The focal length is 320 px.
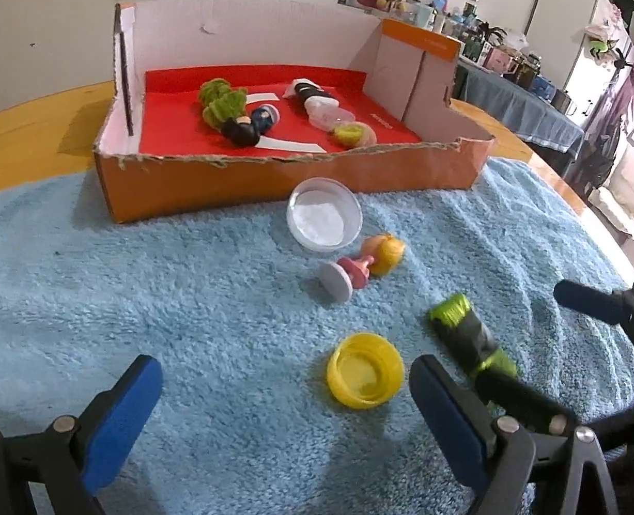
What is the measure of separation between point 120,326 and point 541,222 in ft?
1.121

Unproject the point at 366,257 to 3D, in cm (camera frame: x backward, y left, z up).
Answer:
(-15.3, -2.4, 0.0)

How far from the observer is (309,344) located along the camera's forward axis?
0.130m

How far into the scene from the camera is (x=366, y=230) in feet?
0.597

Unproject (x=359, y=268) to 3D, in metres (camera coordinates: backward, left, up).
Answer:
(-0.144, -0.020, -0.005)

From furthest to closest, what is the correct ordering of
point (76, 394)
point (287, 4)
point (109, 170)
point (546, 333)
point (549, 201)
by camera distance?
1. point (549, 201)
2. point (287, 4)
3. point (546, 333)
4. point (109, 170)
5. point (76, 394)

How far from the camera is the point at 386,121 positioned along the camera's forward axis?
1.008 feet

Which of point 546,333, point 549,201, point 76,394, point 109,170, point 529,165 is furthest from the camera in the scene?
point 529,165

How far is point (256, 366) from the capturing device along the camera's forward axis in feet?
0.389

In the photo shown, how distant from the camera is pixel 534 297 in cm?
18.1

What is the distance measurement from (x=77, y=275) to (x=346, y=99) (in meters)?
0.318

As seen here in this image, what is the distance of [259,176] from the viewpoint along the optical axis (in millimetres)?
151

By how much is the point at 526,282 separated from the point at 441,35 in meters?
0.230

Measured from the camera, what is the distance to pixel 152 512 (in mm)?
71

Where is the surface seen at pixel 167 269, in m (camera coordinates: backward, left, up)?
(-0.138, 0.070, -0.005)

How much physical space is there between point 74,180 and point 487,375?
0.875ft

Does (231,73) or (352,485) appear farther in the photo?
(231,73)

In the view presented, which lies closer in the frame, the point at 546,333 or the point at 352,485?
the point at 352,485

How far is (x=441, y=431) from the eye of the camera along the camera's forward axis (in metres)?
0.083

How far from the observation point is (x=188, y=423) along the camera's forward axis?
0.318 feet

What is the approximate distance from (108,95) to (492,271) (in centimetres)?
41.9

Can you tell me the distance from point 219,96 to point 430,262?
0.209m

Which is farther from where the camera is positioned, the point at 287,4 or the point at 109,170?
the point at 287,4
